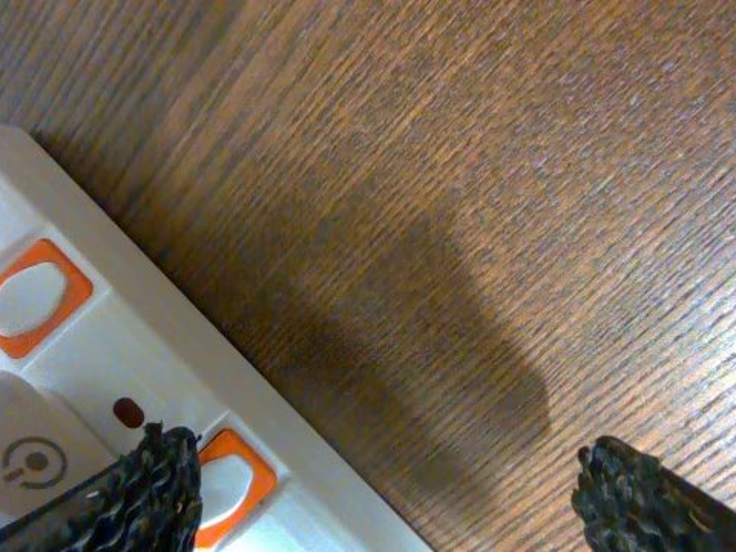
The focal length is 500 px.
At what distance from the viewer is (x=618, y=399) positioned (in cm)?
10.3

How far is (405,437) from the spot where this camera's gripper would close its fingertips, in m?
0.023

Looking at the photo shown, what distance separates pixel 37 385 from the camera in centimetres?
10.3

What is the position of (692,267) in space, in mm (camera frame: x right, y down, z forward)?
(65, -2, 95)

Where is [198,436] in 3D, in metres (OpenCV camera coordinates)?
(-0.034, 0.033, 0.103)

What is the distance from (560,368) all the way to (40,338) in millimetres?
108

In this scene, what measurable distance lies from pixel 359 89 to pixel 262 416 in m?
0.073

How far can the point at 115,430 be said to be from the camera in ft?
0.336

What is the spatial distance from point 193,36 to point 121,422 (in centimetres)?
8.5

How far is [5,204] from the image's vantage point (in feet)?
0.347

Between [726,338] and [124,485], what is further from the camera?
[726,338]

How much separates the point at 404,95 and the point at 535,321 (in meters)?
0.055

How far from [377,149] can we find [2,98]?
9.7cm

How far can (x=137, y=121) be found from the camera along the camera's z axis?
0.394 feet

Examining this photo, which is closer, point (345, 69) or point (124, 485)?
point (124, 485)

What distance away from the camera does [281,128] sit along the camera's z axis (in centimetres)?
11.2

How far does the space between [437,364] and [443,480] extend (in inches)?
1.14

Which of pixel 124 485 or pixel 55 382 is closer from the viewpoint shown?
pixel 124 485

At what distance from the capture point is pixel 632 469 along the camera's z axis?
76 millimetres

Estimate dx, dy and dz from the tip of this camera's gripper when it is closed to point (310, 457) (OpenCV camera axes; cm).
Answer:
(-1.8, 0.6, 1.6)

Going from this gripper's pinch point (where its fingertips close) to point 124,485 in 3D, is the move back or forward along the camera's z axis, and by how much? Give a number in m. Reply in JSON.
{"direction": "back", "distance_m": 0.022}

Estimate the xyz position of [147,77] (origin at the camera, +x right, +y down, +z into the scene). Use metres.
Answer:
(-0.051, -0.046, 0.117)

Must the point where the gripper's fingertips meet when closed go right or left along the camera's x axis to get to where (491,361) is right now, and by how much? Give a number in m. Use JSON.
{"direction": "right", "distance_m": 0.022}

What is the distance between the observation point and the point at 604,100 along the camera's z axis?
0.094 metres

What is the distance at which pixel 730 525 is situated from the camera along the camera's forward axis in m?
0.059
